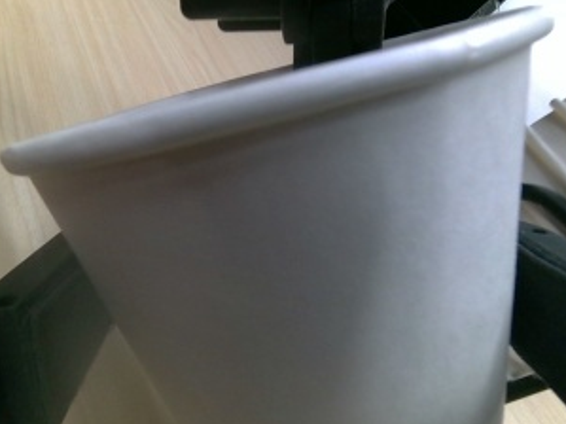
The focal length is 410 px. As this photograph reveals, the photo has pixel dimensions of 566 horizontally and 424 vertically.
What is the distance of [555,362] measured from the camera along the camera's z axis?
0.069 metres

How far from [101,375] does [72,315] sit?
8.0cm

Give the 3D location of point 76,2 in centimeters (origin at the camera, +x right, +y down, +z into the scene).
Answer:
(-14.2, -14.4, 27.3)

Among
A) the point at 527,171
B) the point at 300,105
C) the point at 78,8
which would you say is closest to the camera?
the point at 300,105

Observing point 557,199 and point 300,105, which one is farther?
point 557,199

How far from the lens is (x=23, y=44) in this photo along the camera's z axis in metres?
0.213

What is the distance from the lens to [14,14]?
223mm

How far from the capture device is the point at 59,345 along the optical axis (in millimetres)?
67

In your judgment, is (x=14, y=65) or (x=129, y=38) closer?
(x=14, y=65)

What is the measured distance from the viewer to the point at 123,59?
26.7 centimetres

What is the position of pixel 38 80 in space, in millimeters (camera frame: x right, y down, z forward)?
(-125, -67, 202)

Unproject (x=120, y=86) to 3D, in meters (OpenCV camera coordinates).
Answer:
(-0.100, -0.077, 0.246)

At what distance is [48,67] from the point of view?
0.702 feet

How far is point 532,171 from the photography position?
0.152 m

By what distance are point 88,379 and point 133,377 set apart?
1.6 cm

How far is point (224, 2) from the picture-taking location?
0.110m

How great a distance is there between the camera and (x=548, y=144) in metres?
0.152

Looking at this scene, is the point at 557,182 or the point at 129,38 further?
the point at 129,38

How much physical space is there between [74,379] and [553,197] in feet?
0.474

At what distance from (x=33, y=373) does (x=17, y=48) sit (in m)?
0.210

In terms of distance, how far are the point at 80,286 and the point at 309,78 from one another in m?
0.056

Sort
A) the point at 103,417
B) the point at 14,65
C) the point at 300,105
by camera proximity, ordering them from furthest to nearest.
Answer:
the point at 14,65
the point at 103,417
the point at 300,105

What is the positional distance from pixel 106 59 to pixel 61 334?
0.233m
